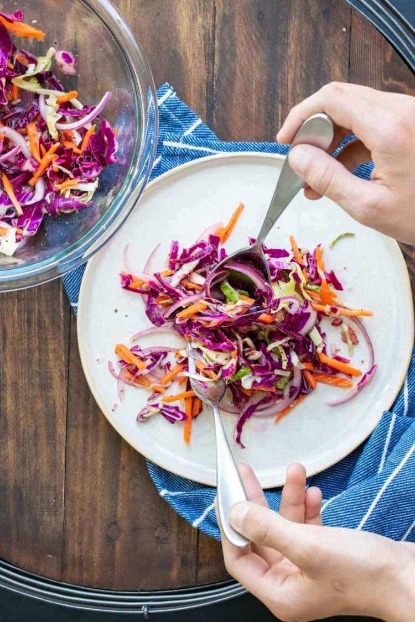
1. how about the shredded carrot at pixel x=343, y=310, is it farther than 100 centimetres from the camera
no
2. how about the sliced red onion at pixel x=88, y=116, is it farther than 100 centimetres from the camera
no
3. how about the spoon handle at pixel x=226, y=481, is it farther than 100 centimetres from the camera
no
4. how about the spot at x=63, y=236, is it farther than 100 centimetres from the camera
no
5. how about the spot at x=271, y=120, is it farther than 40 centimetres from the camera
yes
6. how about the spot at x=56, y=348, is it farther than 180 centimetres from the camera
no
